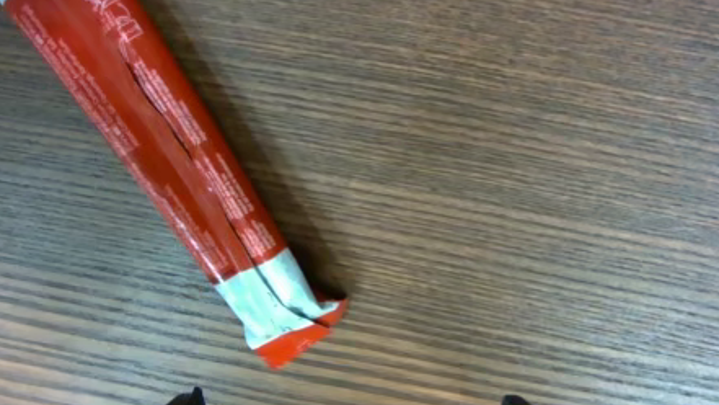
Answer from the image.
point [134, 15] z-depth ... 5 in
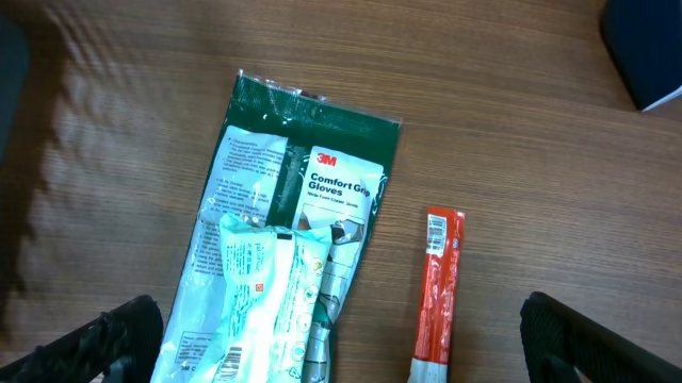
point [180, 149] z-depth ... 11 in
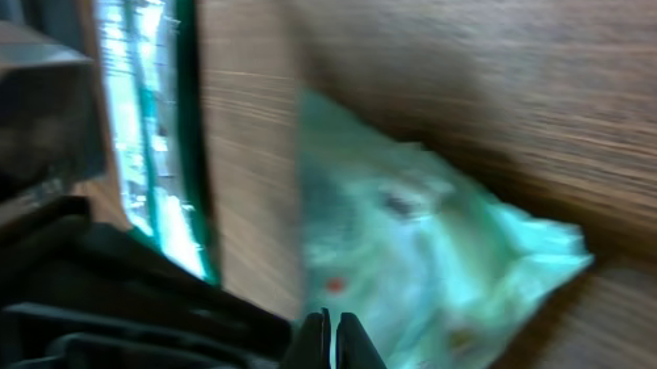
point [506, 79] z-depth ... 4 in
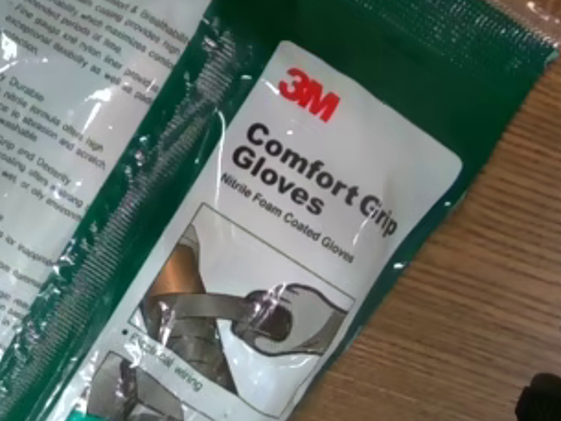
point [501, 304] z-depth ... 7 in
